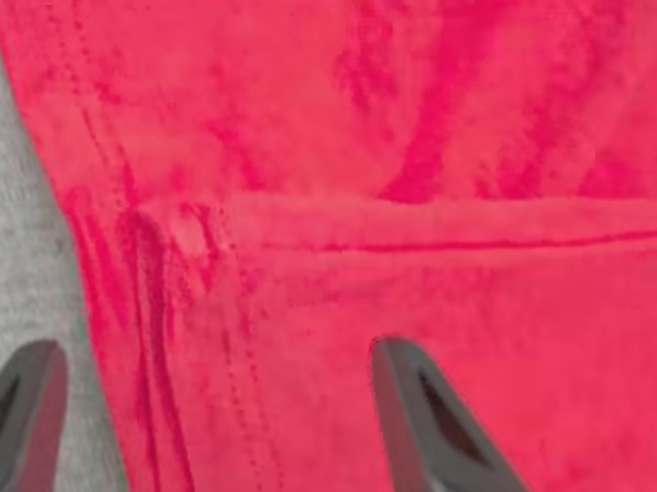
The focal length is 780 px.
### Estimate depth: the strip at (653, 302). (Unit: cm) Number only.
17.6

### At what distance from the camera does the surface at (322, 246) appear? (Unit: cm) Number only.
15.0

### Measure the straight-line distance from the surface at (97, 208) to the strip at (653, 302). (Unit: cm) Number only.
11.8

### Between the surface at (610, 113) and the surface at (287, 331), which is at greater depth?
surface at (610, 113)

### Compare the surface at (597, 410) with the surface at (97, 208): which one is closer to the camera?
surface at (97, 208)

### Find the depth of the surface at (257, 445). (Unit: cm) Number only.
14.7

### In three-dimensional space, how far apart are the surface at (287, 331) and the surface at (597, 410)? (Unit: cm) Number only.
7.0

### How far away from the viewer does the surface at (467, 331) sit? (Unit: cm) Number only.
16.1

